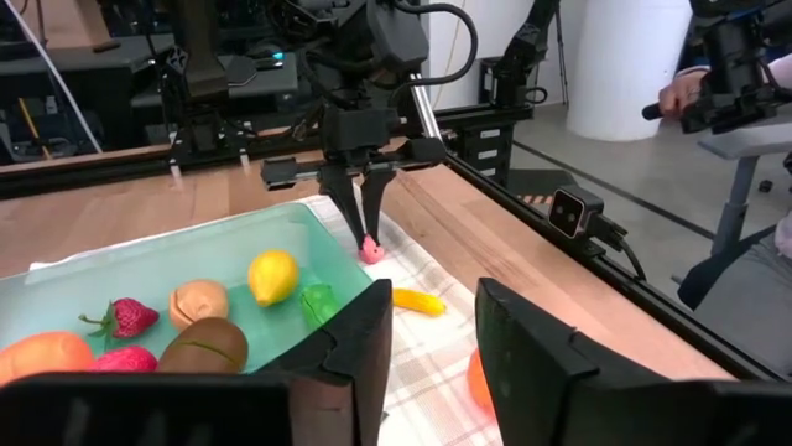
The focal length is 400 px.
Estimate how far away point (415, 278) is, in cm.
38.3
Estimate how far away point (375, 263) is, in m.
0.41
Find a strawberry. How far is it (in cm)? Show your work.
Position in the image: (128, 320)
Endpoints: (113, 303), (127, 337)
Size in pixels = √((127 − 113)² + (337 − 303)²) = 37 px
Actual size ≈ 3.0 cm
Depth = focal length × actual size / size in pixels = 400 × 3.0 / 37 = 32.4 cm
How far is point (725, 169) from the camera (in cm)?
261.9
